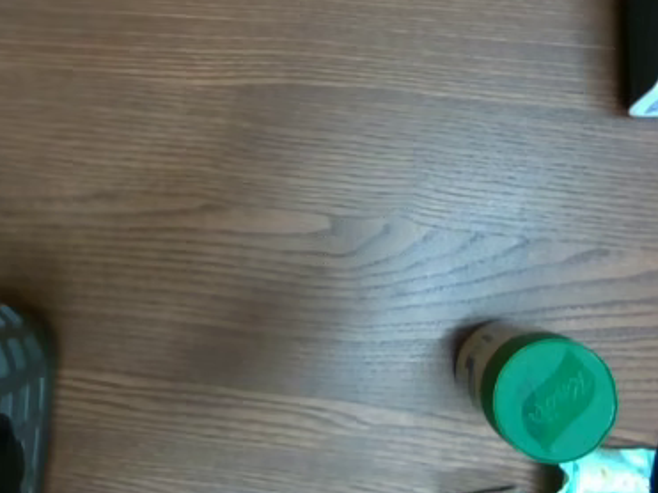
Query: If a hook dragged the jar lid horizontally until it reached the nearer side edge of the picture, would it move left or right?
Result: right
Query: Moving sideways, through which edge could the jar lid leave the frame only after the longer trip: right or left?
Result: left
